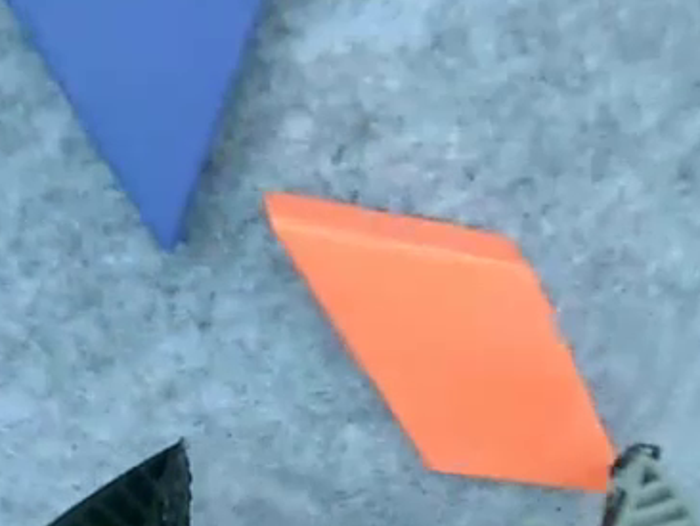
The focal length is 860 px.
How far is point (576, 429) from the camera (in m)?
0.124
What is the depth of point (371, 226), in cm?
10.8
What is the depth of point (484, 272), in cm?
10.8
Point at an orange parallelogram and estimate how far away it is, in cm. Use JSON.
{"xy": [437, 305], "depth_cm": 11.0}
